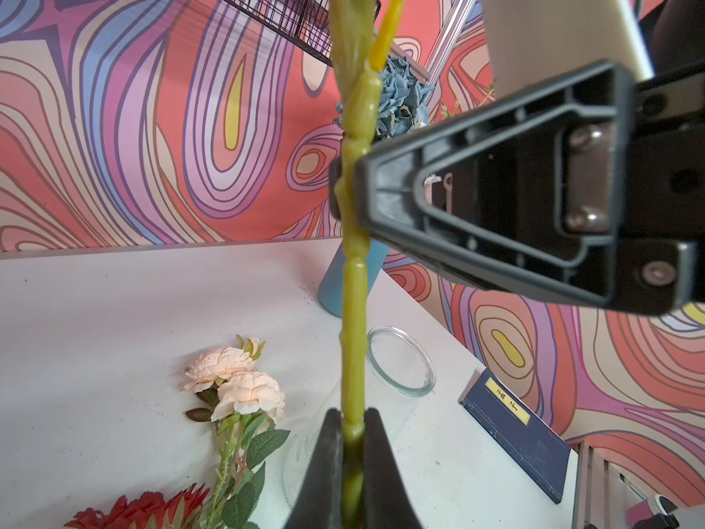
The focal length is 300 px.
camera range gap the spot at 601,463 over the spot at 58,173	19.5 centimeters
camera range gap the spot at 101,103 over the spot at 695,142	31.4 centimeters
camera range gap the spot at 581,405 over the spot at 116,27	26.2 centimeters
3D dist the spot at 668,277 to the spot at 101,103	56.7 centimeters
